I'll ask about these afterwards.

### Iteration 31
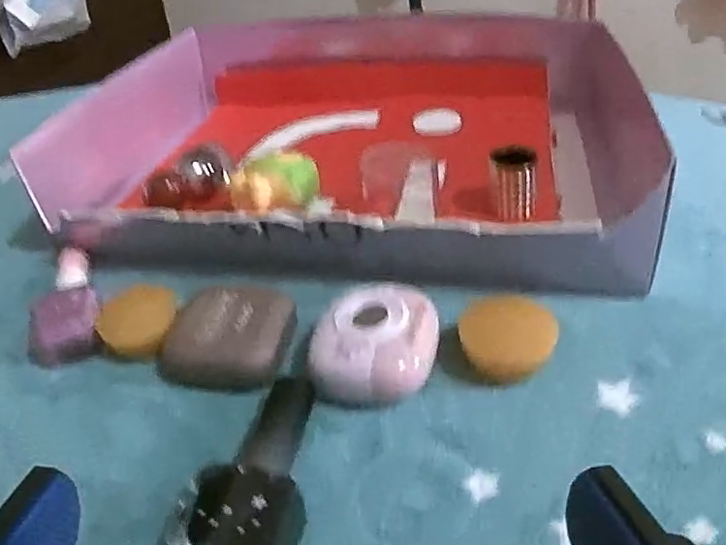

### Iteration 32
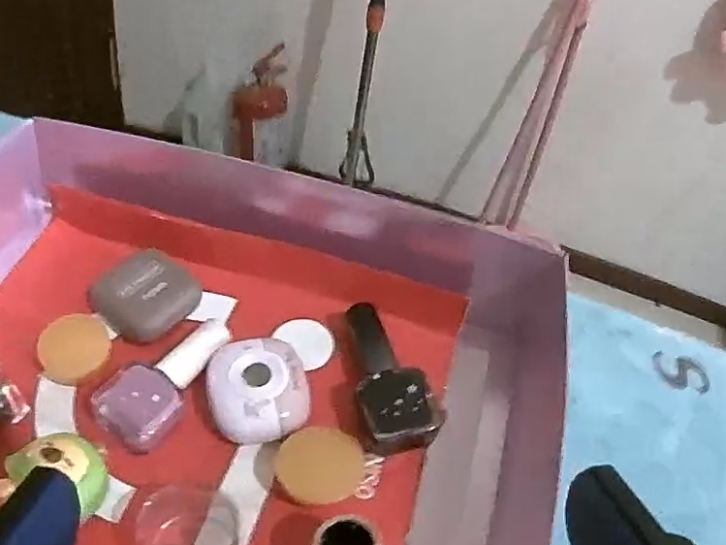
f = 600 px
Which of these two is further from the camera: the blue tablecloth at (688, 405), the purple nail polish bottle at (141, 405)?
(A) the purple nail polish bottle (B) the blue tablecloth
(B) the blue tablecloth
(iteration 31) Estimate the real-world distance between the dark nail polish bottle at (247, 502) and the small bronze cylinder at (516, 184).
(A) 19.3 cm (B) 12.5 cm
(A) 19.3 cm
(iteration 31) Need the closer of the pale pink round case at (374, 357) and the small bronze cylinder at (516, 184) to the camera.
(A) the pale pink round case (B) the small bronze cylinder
(A) the pale pink round case
